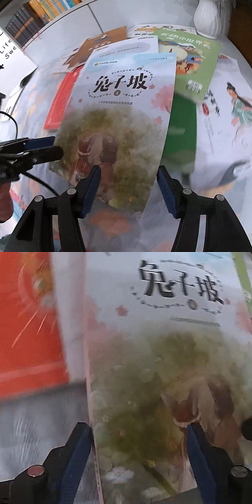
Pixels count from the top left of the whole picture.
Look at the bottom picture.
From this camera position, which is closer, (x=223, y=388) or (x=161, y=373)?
(x=161, y=373)

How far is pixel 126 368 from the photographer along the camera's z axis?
5.38 inches

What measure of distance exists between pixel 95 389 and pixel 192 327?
91 mm

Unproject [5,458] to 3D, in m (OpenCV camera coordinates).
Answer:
(-0.068, 0.045, 0.108)

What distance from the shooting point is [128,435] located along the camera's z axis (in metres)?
0.127

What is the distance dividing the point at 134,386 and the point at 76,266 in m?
0.098

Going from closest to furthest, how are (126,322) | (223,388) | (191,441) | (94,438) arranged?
(191,441), (94,438), (126,322), (223,388)

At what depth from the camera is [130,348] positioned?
0.140 metres

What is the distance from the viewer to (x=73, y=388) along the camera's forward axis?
13.7cm

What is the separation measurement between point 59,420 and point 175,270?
14.8 cm

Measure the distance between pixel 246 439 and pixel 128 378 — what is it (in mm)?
117

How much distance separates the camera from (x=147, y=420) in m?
0.134

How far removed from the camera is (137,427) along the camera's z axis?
131mm

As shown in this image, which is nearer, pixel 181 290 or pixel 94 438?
pixel 94 438

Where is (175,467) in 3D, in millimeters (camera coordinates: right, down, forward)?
(32, 59, 136)

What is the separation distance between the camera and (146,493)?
12.4 centimetres

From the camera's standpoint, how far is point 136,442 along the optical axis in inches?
5.02

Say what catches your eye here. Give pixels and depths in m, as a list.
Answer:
- red book (7, 307): 0.126 m
- pale book (169, 344): 0.154 m
